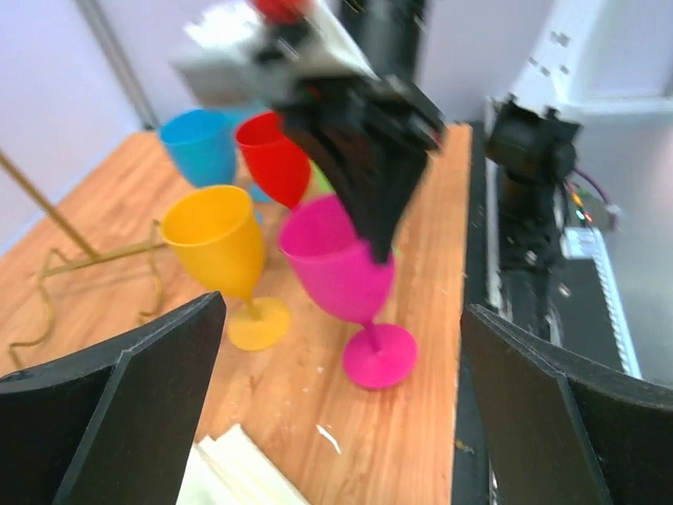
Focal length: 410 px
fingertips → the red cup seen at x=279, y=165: 32 cm
